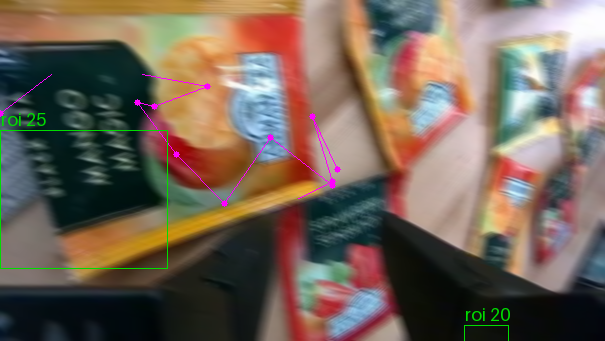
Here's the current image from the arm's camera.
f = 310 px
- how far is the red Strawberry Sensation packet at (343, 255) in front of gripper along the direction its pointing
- 0.4 inches
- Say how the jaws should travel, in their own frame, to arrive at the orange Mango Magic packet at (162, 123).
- 1.8 inches left, 1.6 inches up and 0.8 inches back
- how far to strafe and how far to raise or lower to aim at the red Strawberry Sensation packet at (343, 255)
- 0.2 inches right and 0.8 inches down
